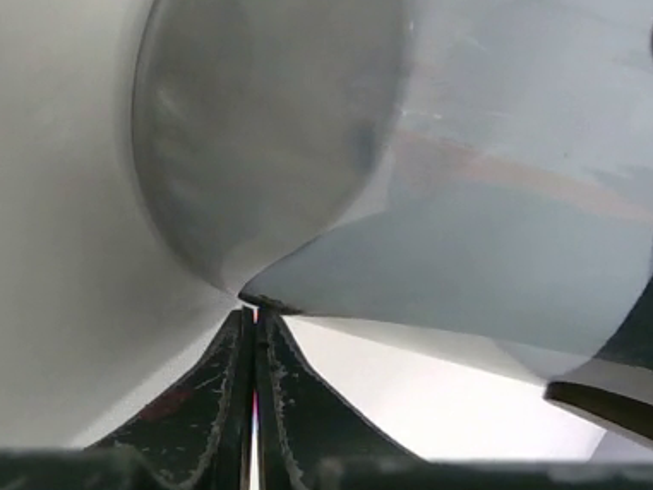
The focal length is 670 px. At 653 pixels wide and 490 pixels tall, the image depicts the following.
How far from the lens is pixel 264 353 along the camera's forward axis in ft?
0.370

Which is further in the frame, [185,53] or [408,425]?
[408,425]

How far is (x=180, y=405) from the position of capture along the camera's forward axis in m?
0.090

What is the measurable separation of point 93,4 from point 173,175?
0.035 m

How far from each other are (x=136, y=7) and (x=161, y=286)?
5.4 centimetres

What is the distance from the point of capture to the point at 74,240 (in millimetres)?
114

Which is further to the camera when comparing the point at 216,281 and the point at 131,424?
the point at 216,281

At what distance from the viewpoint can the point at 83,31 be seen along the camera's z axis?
0.101 m

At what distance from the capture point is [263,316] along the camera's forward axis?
135mm

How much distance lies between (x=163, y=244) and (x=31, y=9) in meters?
0.052

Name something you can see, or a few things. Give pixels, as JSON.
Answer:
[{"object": "blurred filter cone", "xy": [263, 74]}]

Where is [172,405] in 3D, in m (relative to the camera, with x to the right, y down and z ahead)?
(-0.021, 0.022, 0.090)

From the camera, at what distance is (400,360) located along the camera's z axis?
235mm

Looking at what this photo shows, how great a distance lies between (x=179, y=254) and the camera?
0.444ft

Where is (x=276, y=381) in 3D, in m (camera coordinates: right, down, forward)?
(-0.007, 0.020, 0.100)

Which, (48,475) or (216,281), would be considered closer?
(48,475)

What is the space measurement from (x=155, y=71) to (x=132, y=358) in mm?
58

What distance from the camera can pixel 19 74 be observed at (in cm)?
9.6
